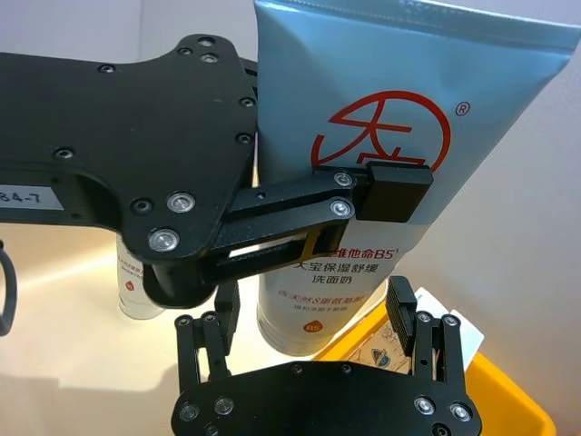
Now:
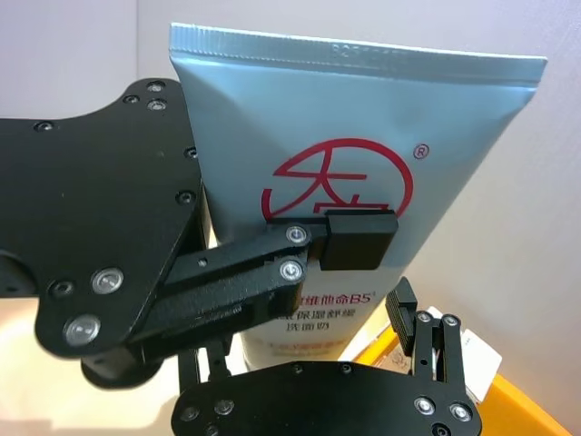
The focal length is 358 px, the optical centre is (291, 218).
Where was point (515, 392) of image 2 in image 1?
[493, 370]
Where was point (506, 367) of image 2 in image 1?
[487, 346]
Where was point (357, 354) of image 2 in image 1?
[350, 328]
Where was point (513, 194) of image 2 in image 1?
[503, 184]
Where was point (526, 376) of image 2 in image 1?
[504, 355]
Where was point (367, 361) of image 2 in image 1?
[359, 335]
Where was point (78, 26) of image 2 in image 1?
out of view
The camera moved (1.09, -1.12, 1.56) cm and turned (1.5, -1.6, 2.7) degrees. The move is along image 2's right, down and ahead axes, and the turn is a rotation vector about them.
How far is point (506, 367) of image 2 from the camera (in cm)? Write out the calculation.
In image 1: (487, 346)
Lens distortion: small
Without the rotation = (487, 346) rotated by (-1.5, 1.6, -2.7) degrees = (508, 349)
Parallax in y = 349 − 367 = -18 px
Pixels from centre = 349 − 218 = 131 px
Depth = (focal length × move down − pixels from centre × move ahead) / parallax = (358 × (-1.12) − 131 × 1.56) / (-18) = (-400.96 − 204.36) / (-18) = -605.32 / (-18) = 33.6 cm
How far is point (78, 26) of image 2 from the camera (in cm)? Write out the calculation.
In image 1: out of view, so can't triangulate
Depth by eye ≈ 53.1 cm
